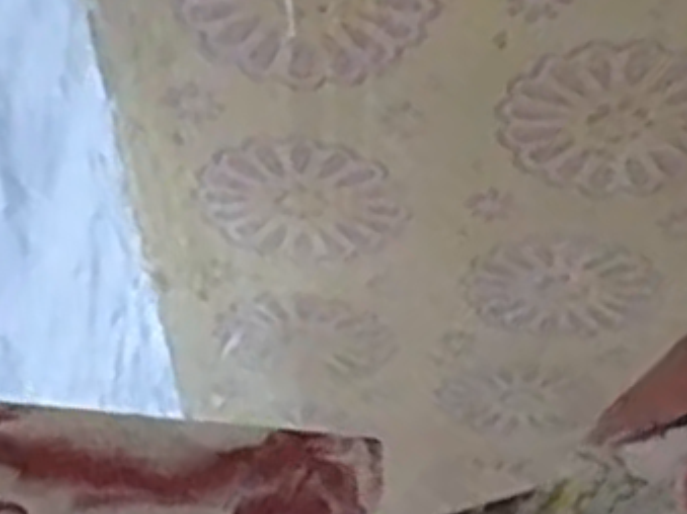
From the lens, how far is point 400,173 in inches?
25.33

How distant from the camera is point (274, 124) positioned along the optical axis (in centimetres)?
61.9

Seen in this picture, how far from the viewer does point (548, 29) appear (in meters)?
0.541

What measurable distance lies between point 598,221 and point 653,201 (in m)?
0.033

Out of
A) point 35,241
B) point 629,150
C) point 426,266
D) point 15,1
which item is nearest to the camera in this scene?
point 15,1

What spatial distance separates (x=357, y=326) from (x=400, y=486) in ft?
0.851

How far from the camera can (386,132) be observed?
0.617 metres

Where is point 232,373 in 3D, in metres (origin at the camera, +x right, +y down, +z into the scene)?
(-0.072, 0.076, 0.865)

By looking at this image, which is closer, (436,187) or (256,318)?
(436,187)

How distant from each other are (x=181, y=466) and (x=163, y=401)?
0.444 meters

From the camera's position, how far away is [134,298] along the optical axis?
2.376ft

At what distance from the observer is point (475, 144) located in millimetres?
617

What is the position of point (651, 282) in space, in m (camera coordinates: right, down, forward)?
(0.166, 0.014, 0.707)

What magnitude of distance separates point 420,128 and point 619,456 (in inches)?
11.01

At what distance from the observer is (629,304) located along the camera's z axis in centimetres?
73.5

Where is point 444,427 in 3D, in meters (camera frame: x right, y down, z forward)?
(0.071, 0.121, 0.929)

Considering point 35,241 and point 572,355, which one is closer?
point 35,241

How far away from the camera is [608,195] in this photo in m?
0.641

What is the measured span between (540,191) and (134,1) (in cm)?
21.8

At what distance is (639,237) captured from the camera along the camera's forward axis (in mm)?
669

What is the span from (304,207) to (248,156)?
0.048 metres

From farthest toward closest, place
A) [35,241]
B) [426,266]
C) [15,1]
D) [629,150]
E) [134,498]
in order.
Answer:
[426,266], [629,150], [35,241], [15,1], [134,498]

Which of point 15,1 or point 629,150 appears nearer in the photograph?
point 15,1
